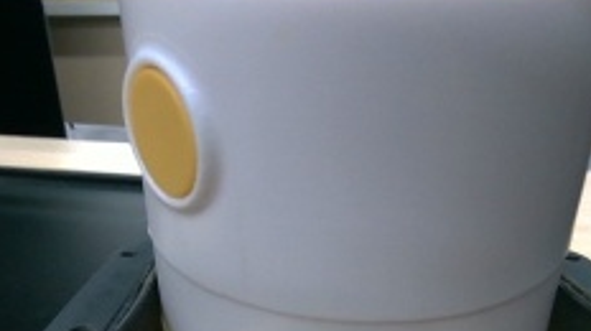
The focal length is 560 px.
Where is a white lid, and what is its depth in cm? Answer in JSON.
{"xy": [375, 146], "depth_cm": 5.2}
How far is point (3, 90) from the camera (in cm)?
143.0
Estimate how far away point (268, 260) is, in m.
0.059
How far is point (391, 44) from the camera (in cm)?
4.7
